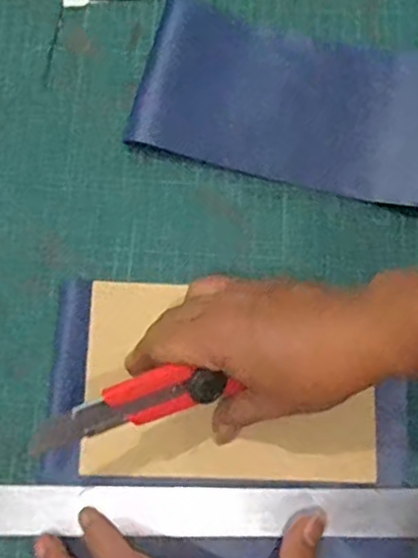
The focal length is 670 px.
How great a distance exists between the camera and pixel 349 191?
0.451 meters

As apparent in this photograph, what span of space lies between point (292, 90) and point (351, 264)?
0.134m

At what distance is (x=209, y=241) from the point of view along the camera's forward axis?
1.480ft

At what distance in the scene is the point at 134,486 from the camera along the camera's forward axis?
1.371ft

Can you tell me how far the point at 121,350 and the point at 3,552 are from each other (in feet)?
0.444

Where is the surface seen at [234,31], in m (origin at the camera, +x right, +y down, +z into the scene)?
(0.019, -0.184, 0.483)

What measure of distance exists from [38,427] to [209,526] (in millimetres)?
122

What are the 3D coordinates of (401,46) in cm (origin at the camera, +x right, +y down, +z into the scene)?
(14.1, -17.0, 47.4)

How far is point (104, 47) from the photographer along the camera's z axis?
0.482 metres

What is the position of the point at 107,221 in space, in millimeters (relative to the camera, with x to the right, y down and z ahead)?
(-69, -40, 455)

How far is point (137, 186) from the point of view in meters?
0.461

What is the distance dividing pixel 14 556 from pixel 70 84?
313 millimetres

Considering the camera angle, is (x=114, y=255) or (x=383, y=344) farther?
(x=114, y=255)

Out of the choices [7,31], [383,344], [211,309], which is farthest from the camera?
[7,31]

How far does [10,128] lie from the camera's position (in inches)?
18.62

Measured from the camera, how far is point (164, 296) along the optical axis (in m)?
0.435

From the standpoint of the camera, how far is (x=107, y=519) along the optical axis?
0.408 metres

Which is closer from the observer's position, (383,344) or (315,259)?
(383,344)

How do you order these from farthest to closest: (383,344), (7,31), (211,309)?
(7,31), (211,309), (383,344)

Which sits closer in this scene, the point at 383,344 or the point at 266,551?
the point at 383,344

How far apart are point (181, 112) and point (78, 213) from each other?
0.333 ft

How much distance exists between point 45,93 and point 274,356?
0.265 m

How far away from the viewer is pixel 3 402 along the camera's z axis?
435 millimetres
